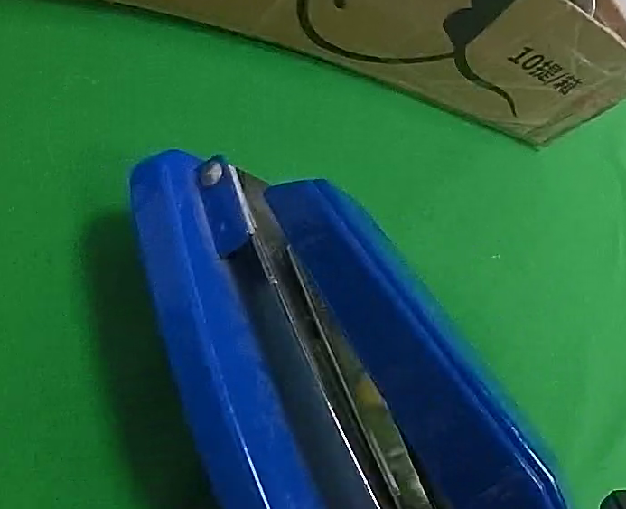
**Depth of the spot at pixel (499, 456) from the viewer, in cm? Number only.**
8.5

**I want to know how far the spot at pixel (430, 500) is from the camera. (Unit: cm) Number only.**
9.2

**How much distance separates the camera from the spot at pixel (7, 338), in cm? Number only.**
10.5

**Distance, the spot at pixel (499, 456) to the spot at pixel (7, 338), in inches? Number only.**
4.0

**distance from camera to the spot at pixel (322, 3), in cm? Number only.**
17.8

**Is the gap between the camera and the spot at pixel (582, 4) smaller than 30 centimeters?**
yes

